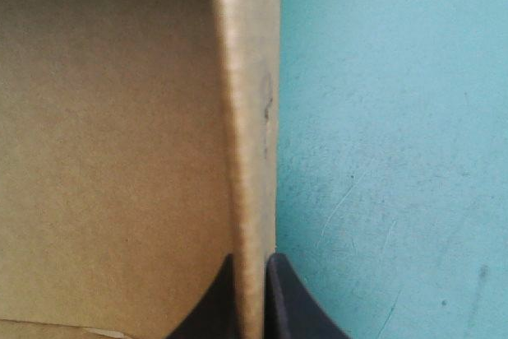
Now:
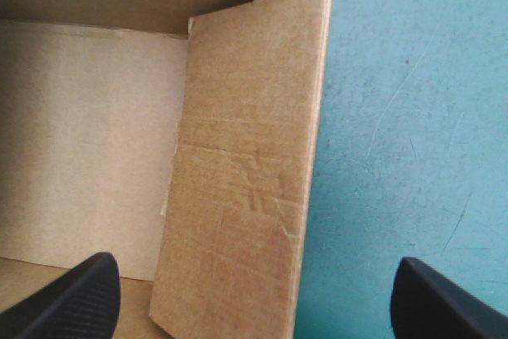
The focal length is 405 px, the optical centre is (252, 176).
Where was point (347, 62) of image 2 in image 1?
[306, 172]
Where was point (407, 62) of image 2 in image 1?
[352, 176]
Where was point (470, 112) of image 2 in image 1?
[401, 221]
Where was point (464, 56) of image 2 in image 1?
[396, 177]
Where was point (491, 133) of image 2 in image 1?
[417, 241]
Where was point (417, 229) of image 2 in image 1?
[354, 317]
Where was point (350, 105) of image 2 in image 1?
[306, 205]
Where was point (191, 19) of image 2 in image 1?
moved
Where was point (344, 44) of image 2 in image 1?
[305, 158]
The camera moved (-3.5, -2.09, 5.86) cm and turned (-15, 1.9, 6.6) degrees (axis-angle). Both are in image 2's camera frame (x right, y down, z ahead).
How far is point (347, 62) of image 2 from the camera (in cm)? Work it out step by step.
Same point in image 1: (306, 172)
Lens distortion: small
With the camera's turn undone = (306, 172) rotated by (15, -1.9, -6.6) degrees = (287, 58)
Disparity in x = 287 - 347 = -60 px
Pixels from centre = 287 - 252 = 35 px
Depth = (focal length * move right - pixels from centre * move ahead) / disparity = (405 * (-3.5) - 35 * 5.86) / (-60) = (-1417.5 - 205.1) / (-60) = -1622.6 / (-60) = 27.0 cm
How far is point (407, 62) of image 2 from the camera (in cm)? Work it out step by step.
Same point in image 1: (352, 176)
Lens distortion: small
With the camera's turn undone = (352, 176) rotated by (15, -1.9, -6.6) degrees = (334, 57)
Disparity in x = 334 - 407 = -73 px
Pixels from centre = 334 - 252 = 82 px
Depth = (focal length * move right - pixels from centre * move ahead) / disparity = (405 * (-3.5) - 82 * 5.86) / (-73) = (-1417.5 - 480.52) / (-73) = -1898.02 / (-73) = 26.0 cm
